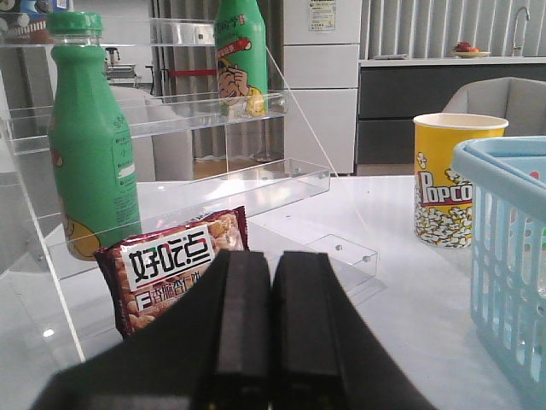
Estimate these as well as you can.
1. Is the yellow popcorn cup at 449,179 set back farther from the camera than the green bottle at 90,146?
yes
2. Distance, the red snack packet at 171,274 to the yellow popcorn cup at 449,179 in millimetres? A rough figure will do.
393 mm
3. Find the distance between the red snack packet at 171,274 and the camera. Give it in millimetres. A rough figure will do.
357 mm
